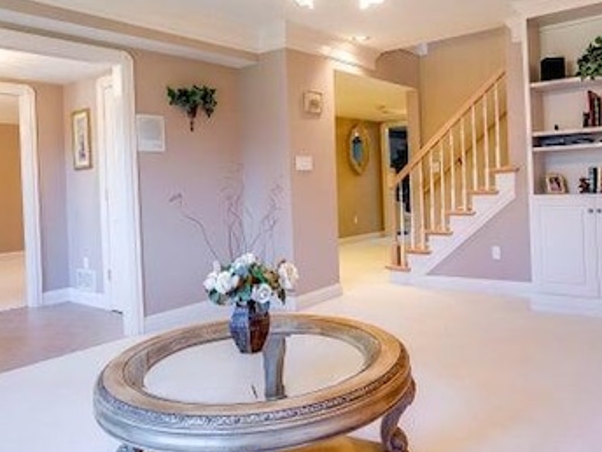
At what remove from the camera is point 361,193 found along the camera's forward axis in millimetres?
9699

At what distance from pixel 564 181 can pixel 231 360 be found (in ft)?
11.4

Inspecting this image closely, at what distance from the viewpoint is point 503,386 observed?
287cm

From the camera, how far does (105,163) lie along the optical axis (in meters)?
5.12

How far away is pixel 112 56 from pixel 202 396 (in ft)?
9.96

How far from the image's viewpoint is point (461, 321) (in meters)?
4.16

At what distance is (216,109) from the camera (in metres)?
4.75

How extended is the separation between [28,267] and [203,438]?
15.0 ft

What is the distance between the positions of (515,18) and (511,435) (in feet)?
11.3

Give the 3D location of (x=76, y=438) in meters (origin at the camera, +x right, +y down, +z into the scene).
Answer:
(-1.00, 0.94, 2.56)

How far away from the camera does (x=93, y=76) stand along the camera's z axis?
5.18 m

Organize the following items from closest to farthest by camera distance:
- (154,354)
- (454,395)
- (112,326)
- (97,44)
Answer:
(154,354)
(454,395)
(97,44)
(112,326)

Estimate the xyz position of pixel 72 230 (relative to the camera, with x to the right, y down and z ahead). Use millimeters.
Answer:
(-2320, 20, 5615)

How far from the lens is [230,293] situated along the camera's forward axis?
2.14 metres

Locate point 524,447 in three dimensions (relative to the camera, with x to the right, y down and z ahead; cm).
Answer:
(92, 90, 224)

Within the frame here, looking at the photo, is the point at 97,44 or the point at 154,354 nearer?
the point at 154,354

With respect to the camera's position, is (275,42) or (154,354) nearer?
(154,354)

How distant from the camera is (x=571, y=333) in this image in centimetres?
371

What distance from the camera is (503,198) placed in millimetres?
4842

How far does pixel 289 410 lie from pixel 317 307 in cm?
332

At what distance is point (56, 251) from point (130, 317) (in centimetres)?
183

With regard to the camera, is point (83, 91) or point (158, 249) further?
point (83, 91)

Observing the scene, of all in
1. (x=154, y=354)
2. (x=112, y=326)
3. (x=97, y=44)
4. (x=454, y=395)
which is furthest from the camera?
(x=112, y=326)
